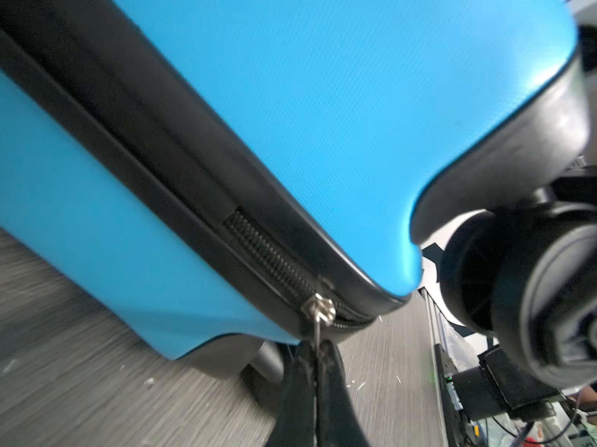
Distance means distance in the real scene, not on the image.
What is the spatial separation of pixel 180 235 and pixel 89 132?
0.04 m

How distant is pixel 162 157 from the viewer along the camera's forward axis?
7.5 centimetres

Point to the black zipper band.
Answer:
(162,162)

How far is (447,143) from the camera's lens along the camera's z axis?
64 millimetres

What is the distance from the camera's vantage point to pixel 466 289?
108 mm

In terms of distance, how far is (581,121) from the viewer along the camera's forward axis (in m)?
0.07

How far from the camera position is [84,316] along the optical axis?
132 millimetres

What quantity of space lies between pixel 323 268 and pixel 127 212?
0.230 ft

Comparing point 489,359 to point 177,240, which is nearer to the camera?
point 177,240

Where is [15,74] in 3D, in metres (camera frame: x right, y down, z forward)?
(-0.075, -0.037, 0.070)

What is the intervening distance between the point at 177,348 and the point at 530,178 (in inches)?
6.34

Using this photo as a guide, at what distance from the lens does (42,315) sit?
122 millimetres

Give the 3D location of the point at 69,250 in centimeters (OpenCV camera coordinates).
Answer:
(-9.2, 1.0, 10.6)

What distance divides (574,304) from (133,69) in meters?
0.14

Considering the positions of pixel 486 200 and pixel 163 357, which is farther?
pixel 163 357

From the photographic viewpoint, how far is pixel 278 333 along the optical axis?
0.347 ft

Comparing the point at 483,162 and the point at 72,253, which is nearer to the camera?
the point at 483,162

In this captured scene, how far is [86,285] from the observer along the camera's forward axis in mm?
117
